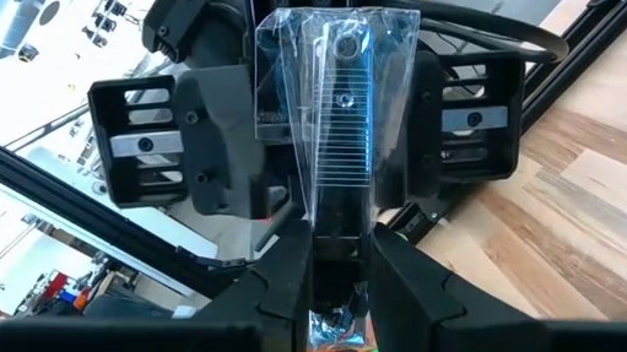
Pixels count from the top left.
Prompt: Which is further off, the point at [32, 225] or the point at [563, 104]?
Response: the point at [32, 225]

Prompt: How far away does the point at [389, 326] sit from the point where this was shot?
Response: about 8.1 centimetres

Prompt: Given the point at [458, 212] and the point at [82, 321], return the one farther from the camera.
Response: the point at [458, 212]

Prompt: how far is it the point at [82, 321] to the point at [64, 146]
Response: about 510.9 centimetres

